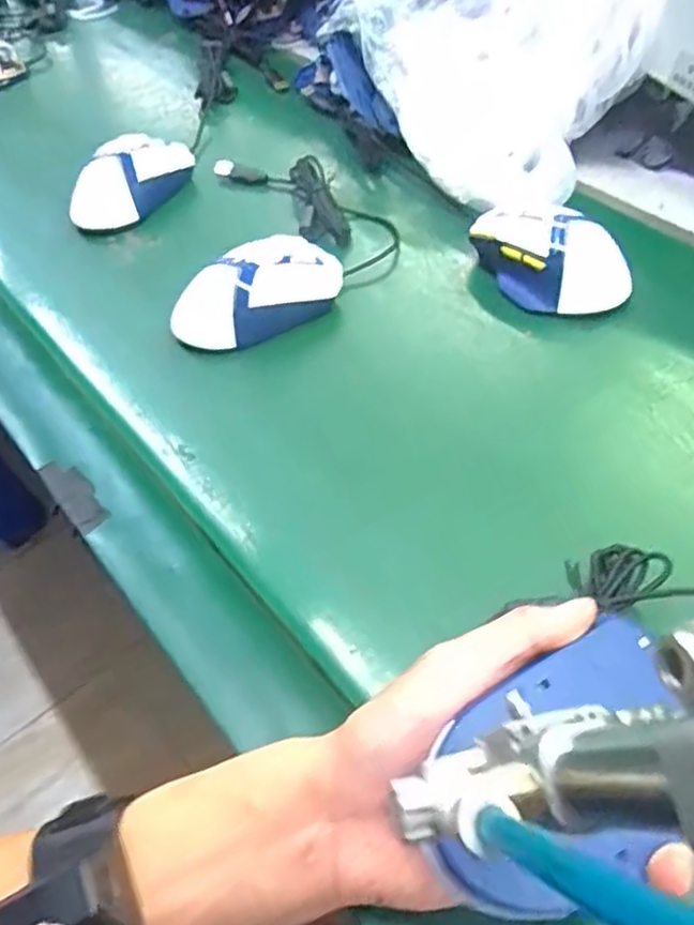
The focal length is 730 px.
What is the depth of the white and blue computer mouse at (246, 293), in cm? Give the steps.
Edges: (171, 330), (337, 257)
Actual span ≈ 12.8 cm
Span in pixels = √((337 − 171)² + (330 − 257)²) = 181 px
Depth = focal length × actual span / span in pixels = 730 × 12.8 / 181 = 51.6 cm
